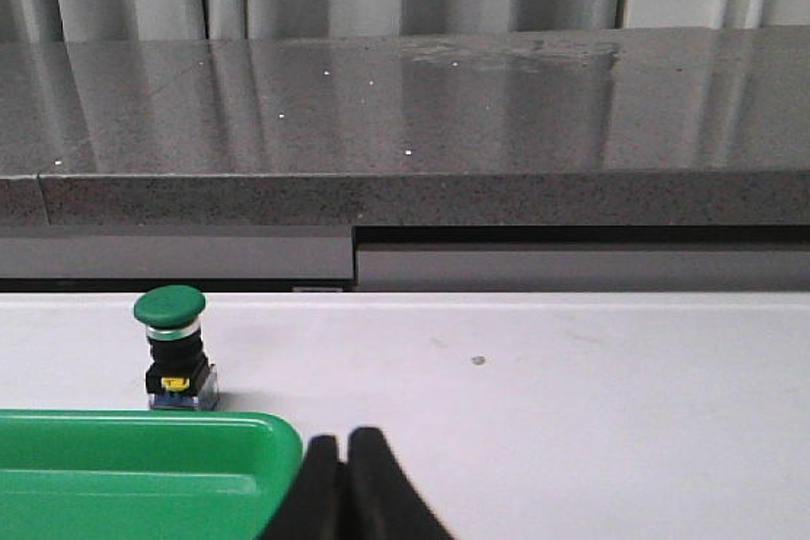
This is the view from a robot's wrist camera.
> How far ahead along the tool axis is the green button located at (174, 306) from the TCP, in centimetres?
26.1
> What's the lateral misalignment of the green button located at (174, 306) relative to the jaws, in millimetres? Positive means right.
-92
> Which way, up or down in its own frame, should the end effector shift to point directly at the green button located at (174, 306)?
down
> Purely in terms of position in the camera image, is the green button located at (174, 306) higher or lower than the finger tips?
higher
